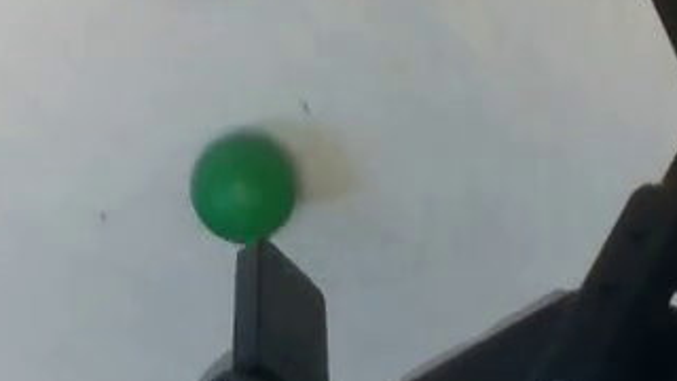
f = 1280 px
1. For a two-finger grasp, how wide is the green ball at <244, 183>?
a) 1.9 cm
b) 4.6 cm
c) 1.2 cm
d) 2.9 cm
b)
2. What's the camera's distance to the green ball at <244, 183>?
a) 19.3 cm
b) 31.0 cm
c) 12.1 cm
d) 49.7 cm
d)
